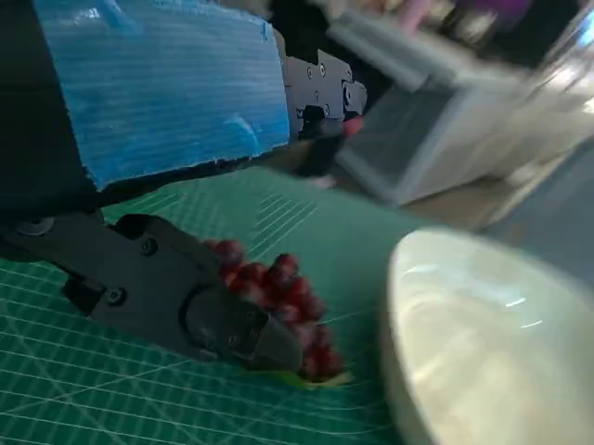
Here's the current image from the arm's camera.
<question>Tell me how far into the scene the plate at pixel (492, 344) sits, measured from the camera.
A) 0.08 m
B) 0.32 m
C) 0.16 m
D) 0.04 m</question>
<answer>B) 0.32 m</answer>
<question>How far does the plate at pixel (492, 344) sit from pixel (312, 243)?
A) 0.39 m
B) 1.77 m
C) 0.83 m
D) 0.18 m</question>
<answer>D) 0.18 m</answer>
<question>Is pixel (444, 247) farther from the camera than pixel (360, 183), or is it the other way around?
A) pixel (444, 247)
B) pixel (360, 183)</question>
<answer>B) pixel (360, 183)</answer>
